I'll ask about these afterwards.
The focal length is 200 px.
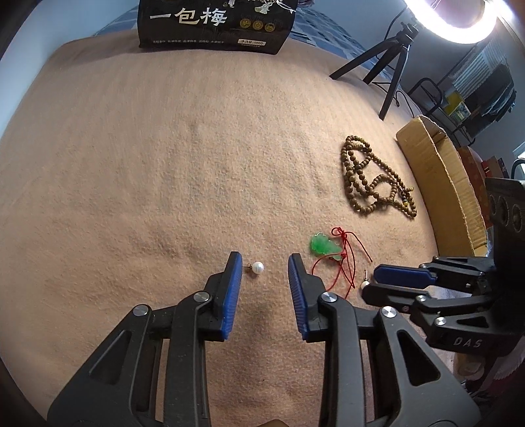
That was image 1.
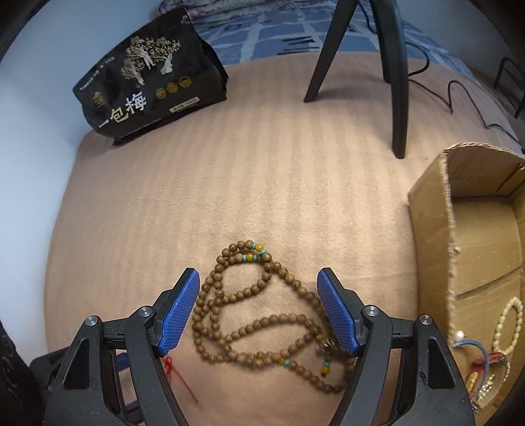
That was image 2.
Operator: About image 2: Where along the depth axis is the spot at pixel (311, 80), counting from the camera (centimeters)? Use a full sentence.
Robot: The distance between the lens and the spot at pixel (311, 80) is 17.8 cm.
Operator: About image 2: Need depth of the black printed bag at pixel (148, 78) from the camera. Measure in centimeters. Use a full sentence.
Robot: The black printed bag at pixel (148, 78) lies at roughly 19.4 cm from the camera.
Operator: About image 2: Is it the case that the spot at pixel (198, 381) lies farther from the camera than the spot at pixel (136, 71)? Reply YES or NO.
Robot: NO
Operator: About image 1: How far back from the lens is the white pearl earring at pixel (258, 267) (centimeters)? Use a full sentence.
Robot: The white pearl earring at pixel (258, 267) has a depth from the camera of 13.5 cm.
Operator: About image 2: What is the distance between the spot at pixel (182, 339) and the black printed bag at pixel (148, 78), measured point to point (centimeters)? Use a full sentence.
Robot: distance from the spot at pixel (182, 339) to the black printed bag at pixel (148, 78) is roughly 30.7 cm
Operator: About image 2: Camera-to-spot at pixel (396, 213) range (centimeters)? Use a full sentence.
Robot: The distance from the camera to the spot at pixel (396, 213) is 12.8 cm.
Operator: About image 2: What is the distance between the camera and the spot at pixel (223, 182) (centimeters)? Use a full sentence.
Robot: The range from the camera to the spot at pixel (223, 182) is 18.4 cm.
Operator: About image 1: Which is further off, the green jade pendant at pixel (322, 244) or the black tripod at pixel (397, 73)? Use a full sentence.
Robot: Out of the green jade pendant at pixel (322, 244) and the black tripod at pixel (397, 73), the one further from the camera is the black tripod.
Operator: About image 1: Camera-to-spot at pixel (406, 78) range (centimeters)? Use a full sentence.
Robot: From where the picture was taken, the spot at pixel (406, 78) is about 135.8 cm away.
